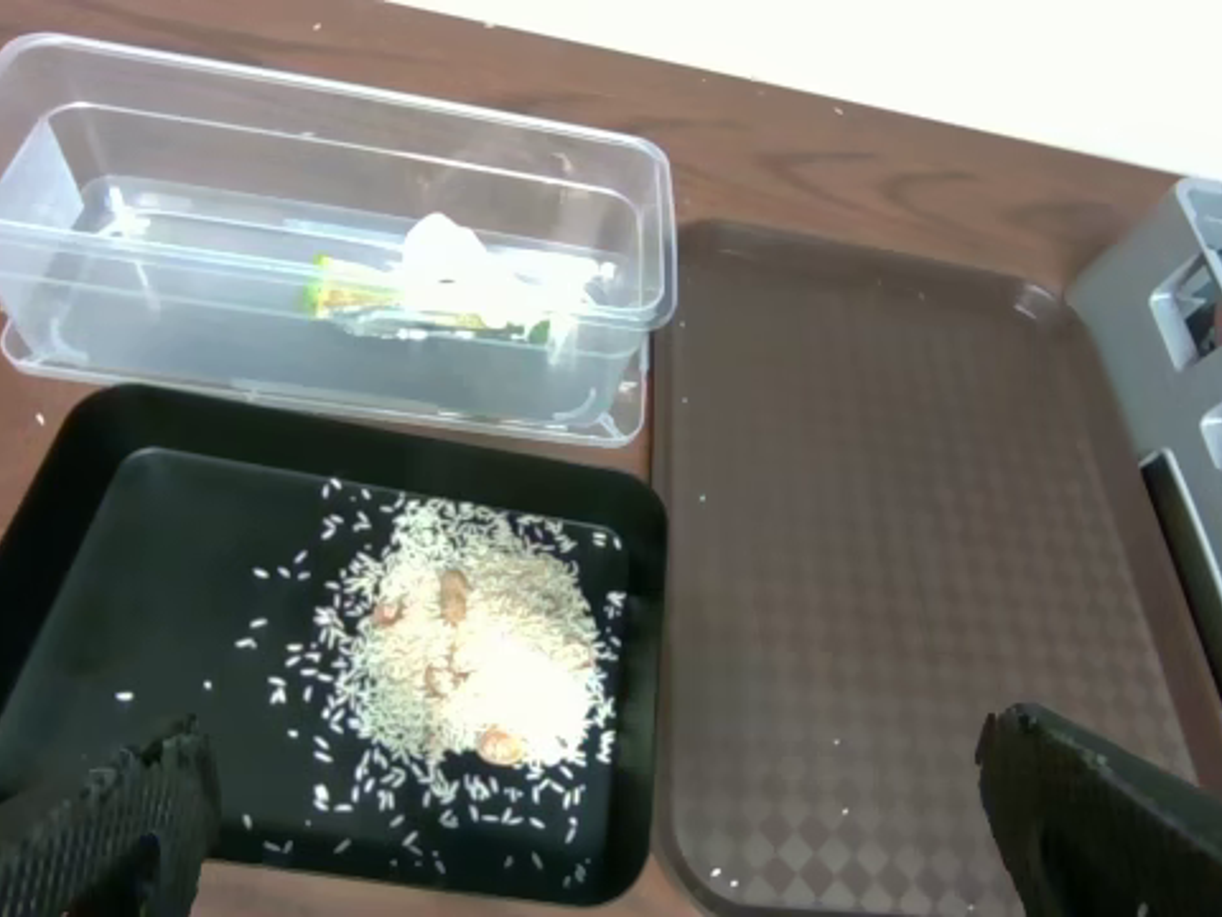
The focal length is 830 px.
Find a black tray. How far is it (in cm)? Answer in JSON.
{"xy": [184, 495], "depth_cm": 38.8}
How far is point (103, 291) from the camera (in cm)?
36.0
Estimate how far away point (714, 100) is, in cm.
63.1
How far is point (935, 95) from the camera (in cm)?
66.0
